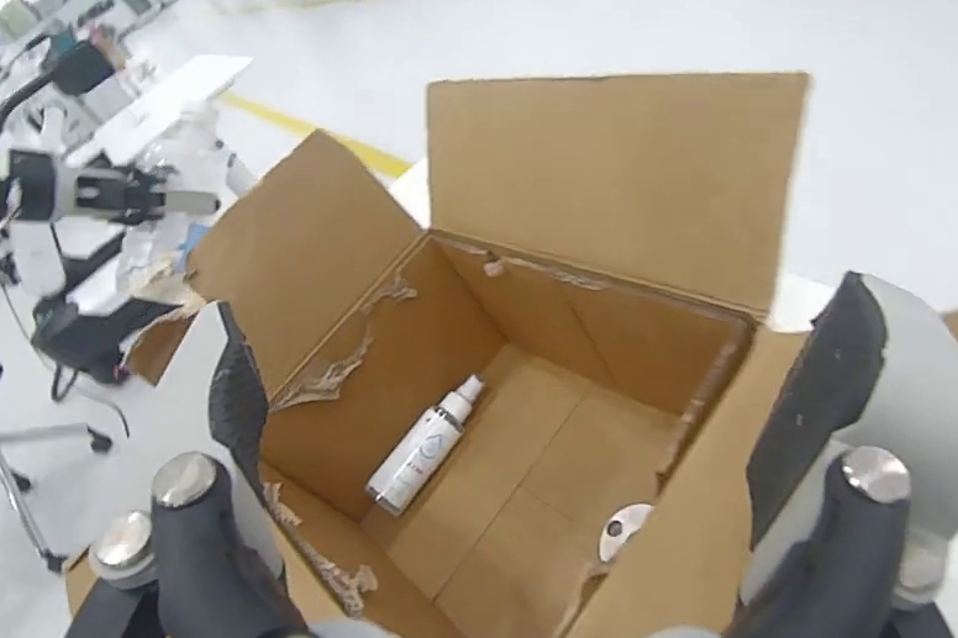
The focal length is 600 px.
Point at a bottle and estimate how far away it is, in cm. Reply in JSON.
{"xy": [422, 448], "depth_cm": 50.9}
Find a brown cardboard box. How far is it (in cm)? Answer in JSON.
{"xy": [593, 263], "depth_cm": 37.8}
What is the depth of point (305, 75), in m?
3.795
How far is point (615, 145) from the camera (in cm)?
34.5
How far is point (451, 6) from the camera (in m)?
3.450
